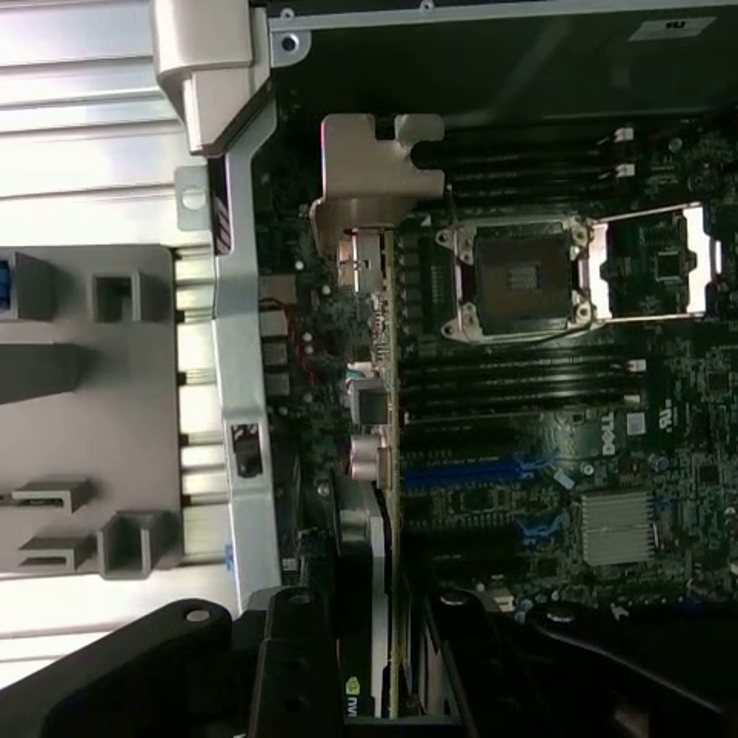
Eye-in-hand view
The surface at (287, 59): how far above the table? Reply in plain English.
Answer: It's 0.164 metres up.
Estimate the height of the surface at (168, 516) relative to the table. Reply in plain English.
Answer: Its height is 0.000 metres.
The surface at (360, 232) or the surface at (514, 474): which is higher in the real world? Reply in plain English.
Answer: It's the surface at (360, 232).
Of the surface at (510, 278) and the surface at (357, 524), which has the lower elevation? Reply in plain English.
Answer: The surface at (510, 278) is lower.
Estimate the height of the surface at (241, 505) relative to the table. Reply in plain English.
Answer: Its height is 0.166 metres.
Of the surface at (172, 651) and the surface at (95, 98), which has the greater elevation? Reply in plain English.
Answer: The surface at (172, 651) is higher.
